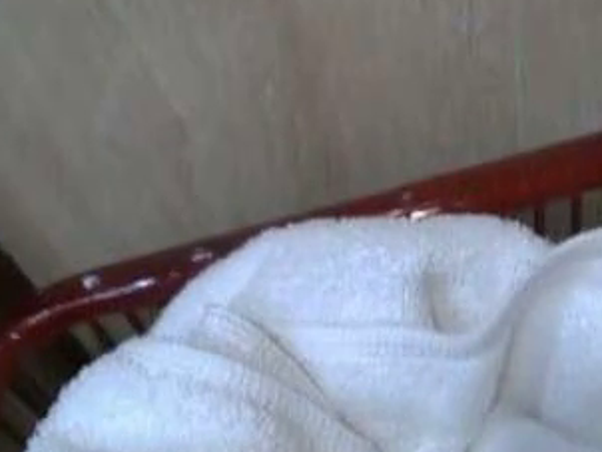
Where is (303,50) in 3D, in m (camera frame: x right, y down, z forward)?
(0.003, -0.052, 0.271)

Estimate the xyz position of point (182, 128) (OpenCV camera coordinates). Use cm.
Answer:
(-4.9, -3.1, 29.5)

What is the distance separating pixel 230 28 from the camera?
0.267m

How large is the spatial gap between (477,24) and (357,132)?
0.207ft

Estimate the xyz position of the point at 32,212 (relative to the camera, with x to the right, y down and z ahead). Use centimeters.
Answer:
(-12.2, -0.3, 32.2)

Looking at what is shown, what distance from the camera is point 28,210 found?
321 mm

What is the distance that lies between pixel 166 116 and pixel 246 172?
39 millimetres

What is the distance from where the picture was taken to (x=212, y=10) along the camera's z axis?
0.263m

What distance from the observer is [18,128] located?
0.295 meters

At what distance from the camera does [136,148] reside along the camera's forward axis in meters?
0.301

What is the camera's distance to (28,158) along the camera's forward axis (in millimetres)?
304

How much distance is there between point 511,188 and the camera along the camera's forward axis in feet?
0.814

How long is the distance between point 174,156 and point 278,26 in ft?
0.229

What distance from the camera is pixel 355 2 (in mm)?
259

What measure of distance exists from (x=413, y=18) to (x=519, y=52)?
0.155ft

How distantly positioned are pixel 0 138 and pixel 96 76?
5.2cm

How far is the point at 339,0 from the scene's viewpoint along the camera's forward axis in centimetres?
25.9

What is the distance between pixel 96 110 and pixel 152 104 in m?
0.023
